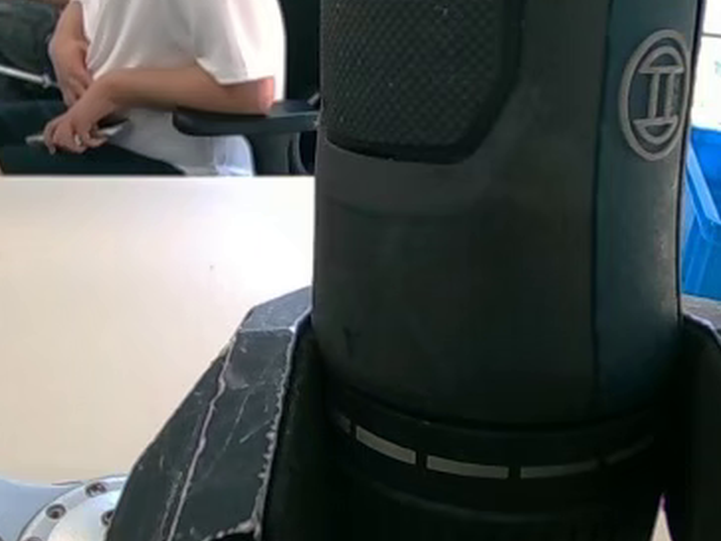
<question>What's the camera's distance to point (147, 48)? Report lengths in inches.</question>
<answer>about 44.8 inches</answer>
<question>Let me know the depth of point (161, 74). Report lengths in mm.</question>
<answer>about 1136 millimeters</answer>
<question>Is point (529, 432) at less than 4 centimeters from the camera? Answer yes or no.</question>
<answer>no</answer>
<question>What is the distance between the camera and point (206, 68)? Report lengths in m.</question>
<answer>about 1.119 meters</answer>
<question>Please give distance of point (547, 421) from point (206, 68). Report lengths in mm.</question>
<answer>about 1117 millimeters</answer>
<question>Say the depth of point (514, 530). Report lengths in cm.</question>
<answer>about 7.4 centimeters</answer>
